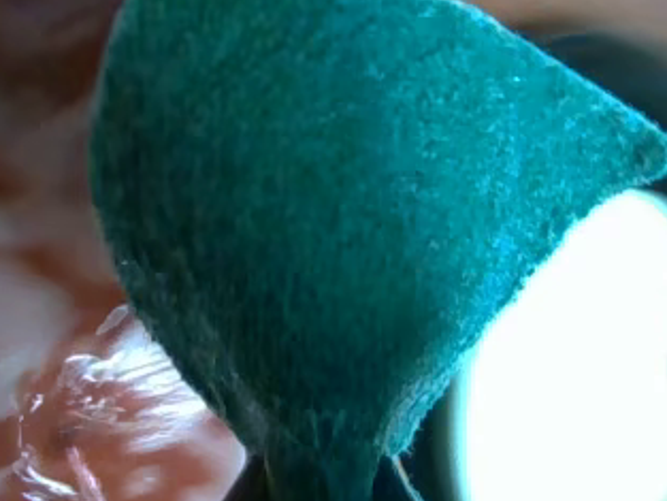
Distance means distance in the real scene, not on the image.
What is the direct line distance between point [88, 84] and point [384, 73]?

Around 13.8 centimeters

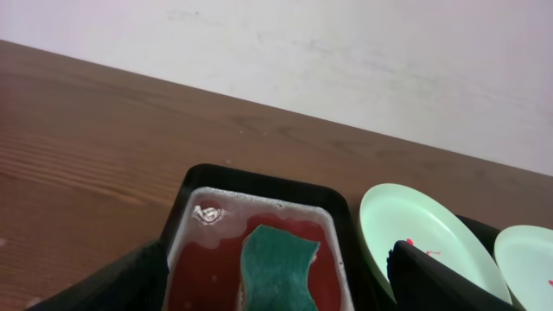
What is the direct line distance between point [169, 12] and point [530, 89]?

Around 75.8 centimeters

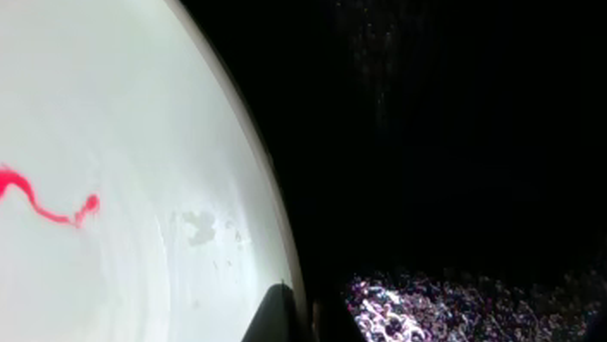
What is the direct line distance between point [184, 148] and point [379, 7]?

Around 4.3 centimeters

